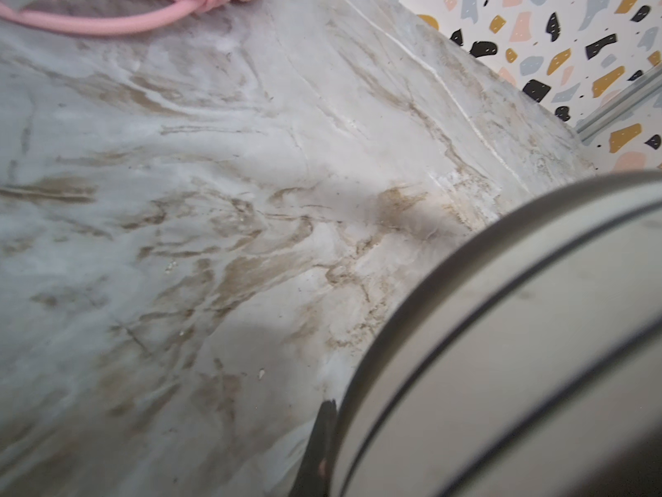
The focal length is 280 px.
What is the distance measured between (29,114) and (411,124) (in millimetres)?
252

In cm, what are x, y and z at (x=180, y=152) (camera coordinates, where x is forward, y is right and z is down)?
(15.3, -7.7, -4.6)

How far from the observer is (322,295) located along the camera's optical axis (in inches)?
5.98

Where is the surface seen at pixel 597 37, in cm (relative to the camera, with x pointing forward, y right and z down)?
(44.0, 43.8, -32.2)

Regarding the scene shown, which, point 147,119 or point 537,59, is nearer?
point 147,119

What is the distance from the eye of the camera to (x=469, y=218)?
24.4 centimetres

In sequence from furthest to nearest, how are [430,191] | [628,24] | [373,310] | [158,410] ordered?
[628,24], [430,191], [373,310], [158,410]

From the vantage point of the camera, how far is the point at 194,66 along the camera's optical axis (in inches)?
7.14

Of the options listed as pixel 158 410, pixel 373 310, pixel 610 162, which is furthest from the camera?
pixel 610 162

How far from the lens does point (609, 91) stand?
0.511 metres

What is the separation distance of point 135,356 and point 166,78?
0.141 meters

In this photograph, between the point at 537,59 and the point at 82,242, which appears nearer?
the point at 82,242

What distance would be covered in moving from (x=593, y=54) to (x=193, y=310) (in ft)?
2.288

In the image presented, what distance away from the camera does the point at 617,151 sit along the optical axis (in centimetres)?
52.3

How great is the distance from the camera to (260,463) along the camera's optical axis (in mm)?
110

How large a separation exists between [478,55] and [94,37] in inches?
20.60

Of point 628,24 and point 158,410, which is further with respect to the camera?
point 628,24

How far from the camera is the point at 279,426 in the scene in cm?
11.8

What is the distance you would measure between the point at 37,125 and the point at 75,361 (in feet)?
0.318

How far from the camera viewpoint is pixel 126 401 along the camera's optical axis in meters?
0.103

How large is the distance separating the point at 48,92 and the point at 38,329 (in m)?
0.101

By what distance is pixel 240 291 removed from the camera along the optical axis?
0.135 metres

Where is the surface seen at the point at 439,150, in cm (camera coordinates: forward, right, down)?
(27.0, 10.7, -8.9)
